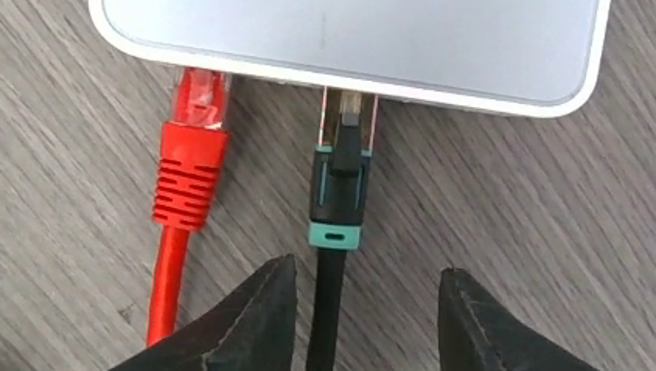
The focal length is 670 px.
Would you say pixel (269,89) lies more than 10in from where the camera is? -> no
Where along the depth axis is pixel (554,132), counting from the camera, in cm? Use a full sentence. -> In this image, the depth of pixel (554,132) is roughly 16.5cm.
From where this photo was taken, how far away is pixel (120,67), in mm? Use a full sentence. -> Pixel (120,67) sits 155mm from the camera.
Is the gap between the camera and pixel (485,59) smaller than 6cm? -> no
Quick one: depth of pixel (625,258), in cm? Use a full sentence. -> The camera sees pixel (625,258) at a depth of 17.1cm.
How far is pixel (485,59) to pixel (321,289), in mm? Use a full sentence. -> The distance from pixel (485,59) to pixel (321,289) is 63mm.
